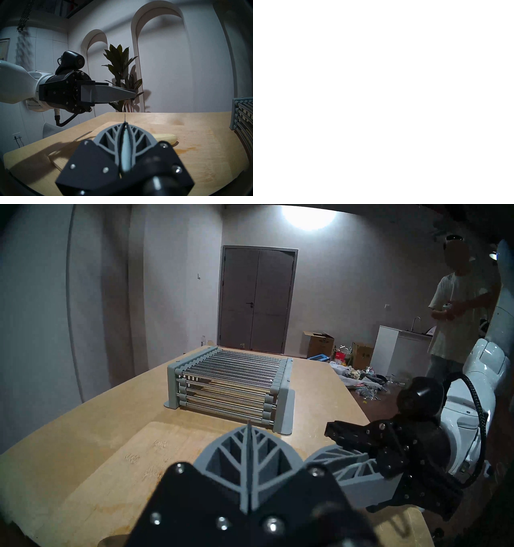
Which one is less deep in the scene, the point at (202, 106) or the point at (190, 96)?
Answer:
the point at (202, 106)
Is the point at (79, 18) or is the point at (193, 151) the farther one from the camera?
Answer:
the point at (79, 18)
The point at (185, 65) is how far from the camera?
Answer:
1.32 m
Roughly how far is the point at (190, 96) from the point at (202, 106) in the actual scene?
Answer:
0.26 m
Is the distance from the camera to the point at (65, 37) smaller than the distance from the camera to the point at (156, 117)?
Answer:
no
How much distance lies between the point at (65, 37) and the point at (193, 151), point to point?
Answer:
3.10 m
